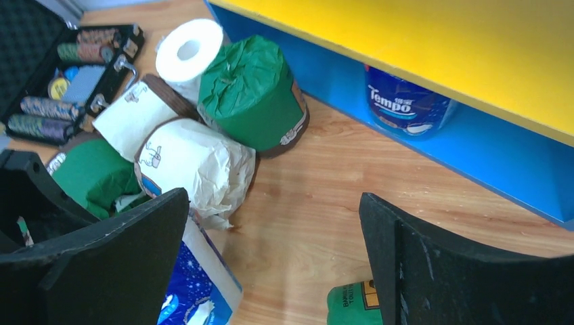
straight-line distance the green roll at (252, 101) to the blue pack at (413, 111): 7 inches
more distant of the green roll at (252, 101) / the yellow board: the green roll
true width of the green roll at (252, 101): 4 inches
the green roll at (252, 101) real-world length: 6 inches
